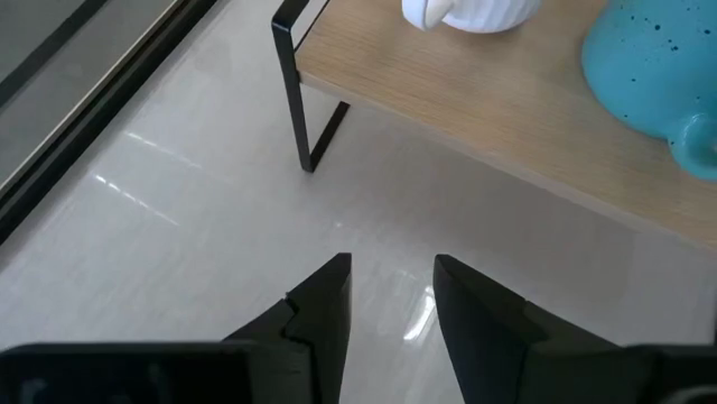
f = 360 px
The left/right gap between the gripper fingers and the teal speckled mug at (651, 40) measures 0.131 metres right.
The along-axis distance from the fingertips to the white mug at (474, 16) works out to 0.133 metres.
Seen from the wrist camera, the white mug at (474, 16) is offset from the fingertips by 0.053 metres right.
In the pointing direction, the distance still to close between the jaws and the teal speckled mug at (651, 40) is 0.096 metres.
To point right at the teal speckled mug at (651, 40), the image-frame shift for the gripper is up.
